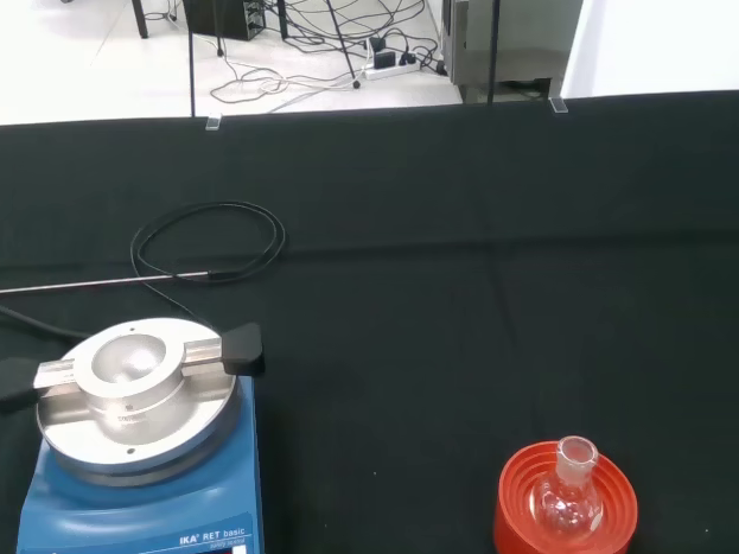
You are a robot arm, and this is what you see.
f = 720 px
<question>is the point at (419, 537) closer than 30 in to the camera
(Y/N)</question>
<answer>Y</answer>
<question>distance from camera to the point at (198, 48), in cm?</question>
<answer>Its depth is about 278.9 cm.</answer>
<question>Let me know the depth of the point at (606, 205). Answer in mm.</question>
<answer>Estimated at 858 mm.</answer>
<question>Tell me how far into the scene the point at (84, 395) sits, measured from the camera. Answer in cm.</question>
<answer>Looks like 49.7 cm.</answer>
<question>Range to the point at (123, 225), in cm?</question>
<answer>Estimated at 84.8 cm.</answer>
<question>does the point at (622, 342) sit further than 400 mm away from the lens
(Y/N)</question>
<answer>Y</answer>
